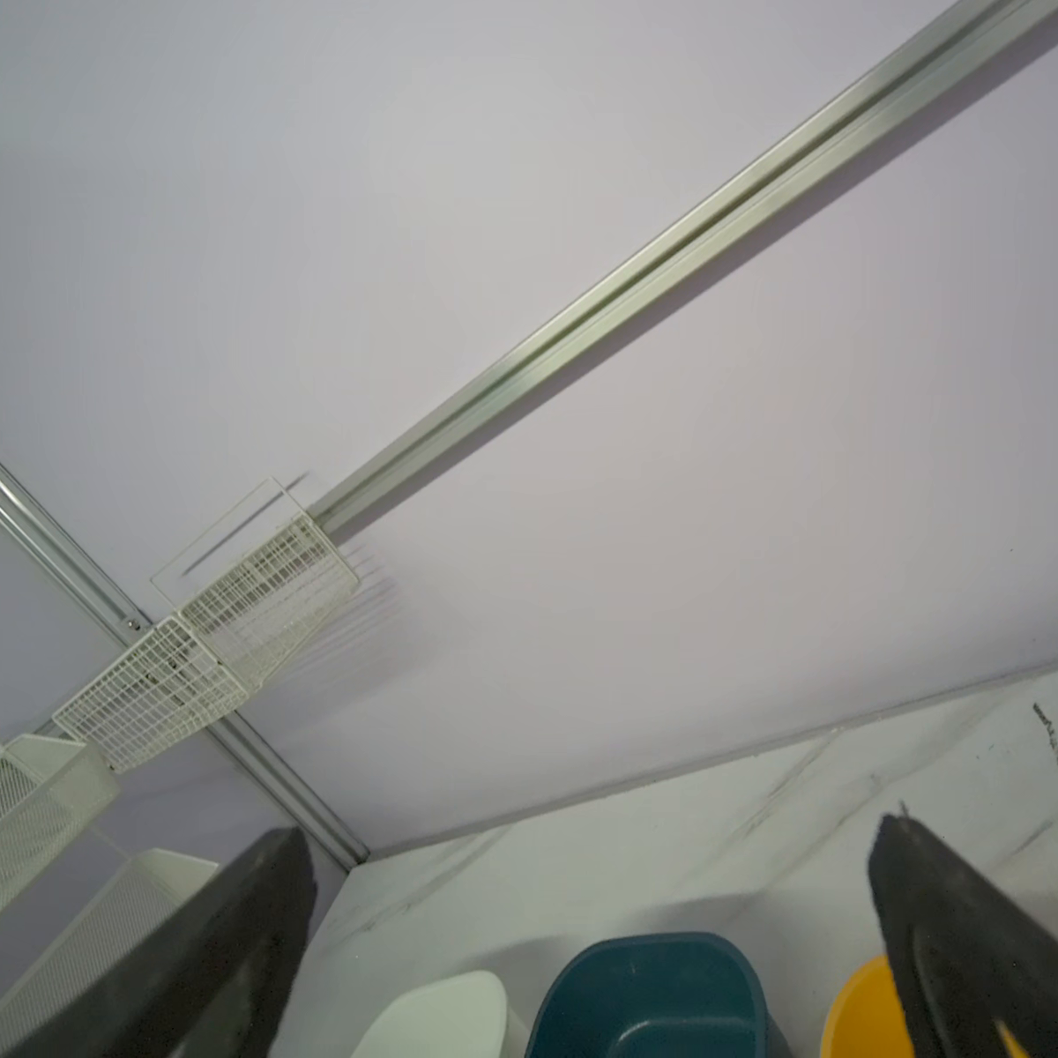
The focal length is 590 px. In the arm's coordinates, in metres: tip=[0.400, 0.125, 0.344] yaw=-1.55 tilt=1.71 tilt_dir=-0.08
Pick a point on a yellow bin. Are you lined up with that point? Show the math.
Yellow bin: at (874, 1023)
Where the gripper would land, going straight down: below the picture
Offset right in the picture ≈ -0.016 m
Offset up in the picture ≈ 0.133 m
Picture right, in the arm's axes = (cos(yaw), sin(yaw)) = (cos(-1.55), sin(-1.55)) = (0.021, -1.000)
Picture up, in the arm's axes = (-sin(yaw), cos(yaw)) = (1.000, 0.021)
Move = offset right · picture right + offset up · picture up = -0.016 · (0.021, -1.000) + 0.133 · (1.000, 0.021) = (0.133, 0.019) m
New position = tip + move = (0.400, 0.125) + (0.133, 0.019) = (0.533, 0.144) m
Length of the move = √(0.133² + 0.019²) = 0.134 m
Lined up (within 0.02 m)? 0.134 ≥ 0.02, so no
